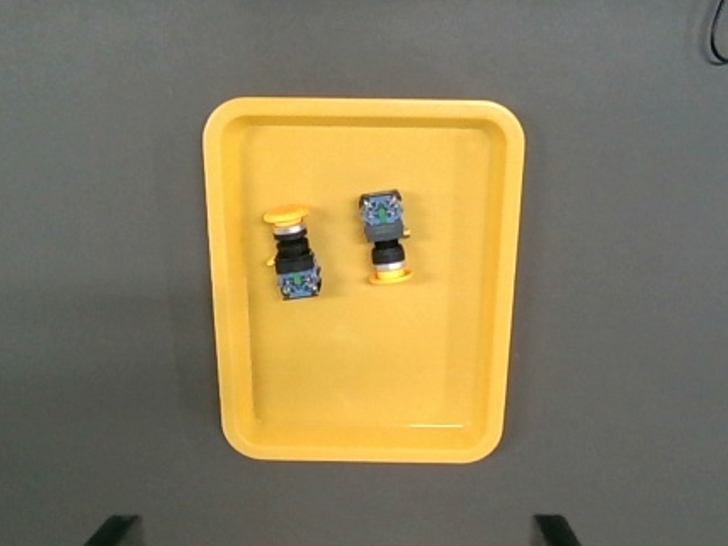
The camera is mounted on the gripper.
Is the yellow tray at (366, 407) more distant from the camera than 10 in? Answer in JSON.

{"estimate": true}

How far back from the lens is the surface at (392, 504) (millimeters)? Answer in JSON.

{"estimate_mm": 667}

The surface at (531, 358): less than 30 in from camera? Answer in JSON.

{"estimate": true}

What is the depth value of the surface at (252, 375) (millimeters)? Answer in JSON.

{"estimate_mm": 632}

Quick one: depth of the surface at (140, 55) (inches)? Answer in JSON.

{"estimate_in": 22.3}

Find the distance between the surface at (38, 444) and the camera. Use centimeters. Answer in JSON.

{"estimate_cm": 66.3}

